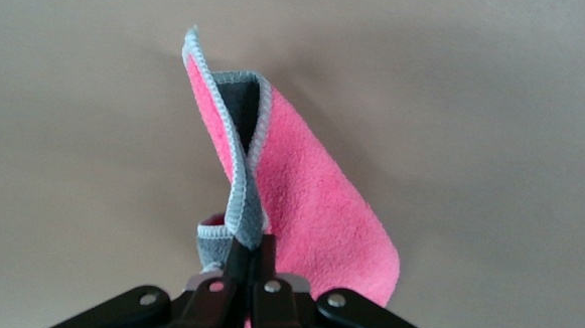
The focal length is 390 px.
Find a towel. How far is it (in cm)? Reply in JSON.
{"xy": [292, 194], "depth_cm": 17.3}
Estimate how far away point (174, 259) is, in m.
0.283
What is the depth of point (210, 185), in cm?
26.2
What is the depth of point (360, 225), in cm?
18.5
